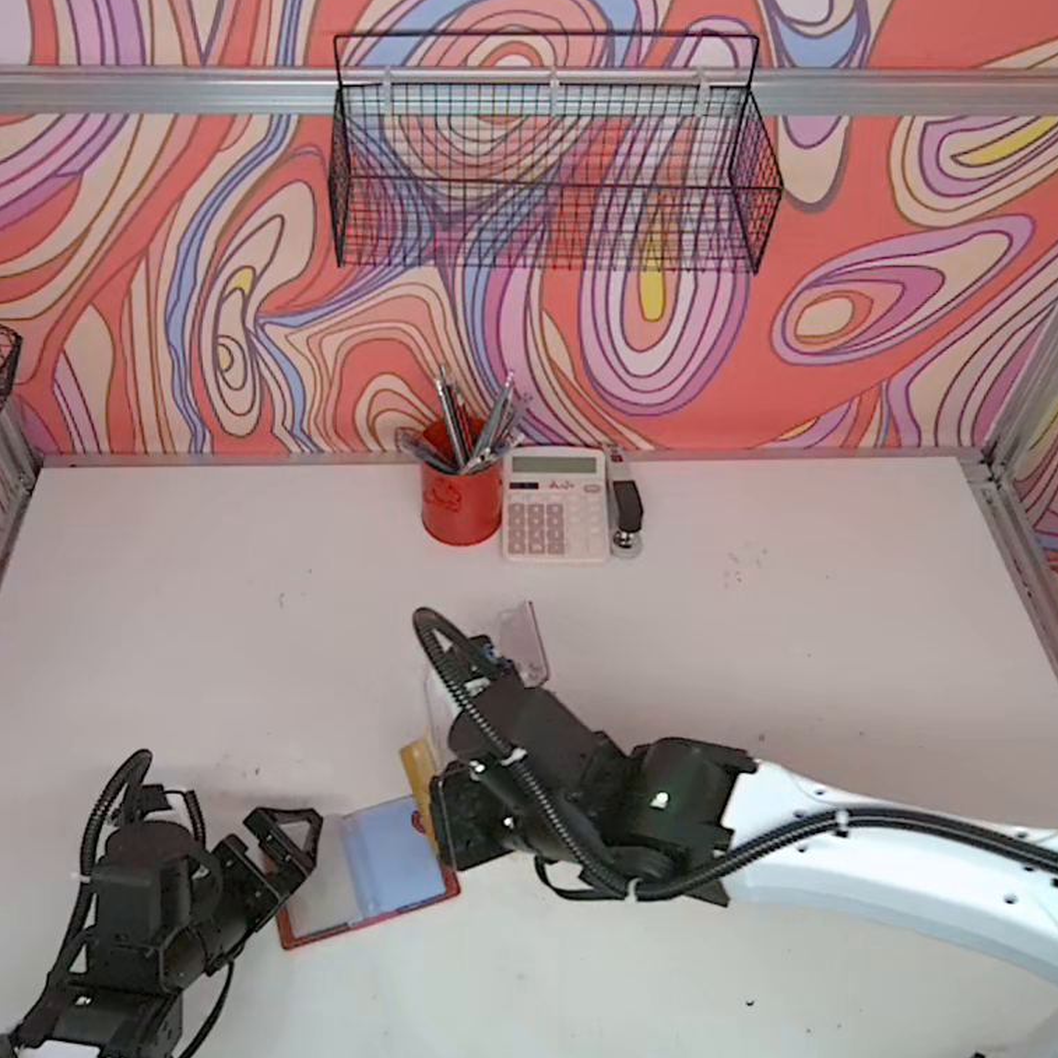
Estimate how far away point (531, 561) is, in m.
1.140
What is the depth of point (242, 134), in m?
0.984
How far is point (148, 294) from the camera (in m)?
1.110
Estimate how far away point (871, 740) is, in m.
1.000
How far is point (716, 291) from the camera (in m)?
1.127
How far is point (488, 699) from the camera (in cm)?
60.8
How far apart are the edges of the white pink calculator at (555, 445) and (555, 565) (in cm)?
16.6
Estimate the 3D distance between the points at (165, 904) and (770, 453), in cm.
90.6
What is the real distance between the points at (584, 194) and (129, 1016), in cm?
83.6
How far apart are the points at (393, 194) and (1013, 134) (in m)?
0.607
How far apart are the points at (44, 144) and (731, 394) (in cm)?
78.6
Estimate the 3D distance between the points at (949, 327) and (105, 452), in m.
1.013
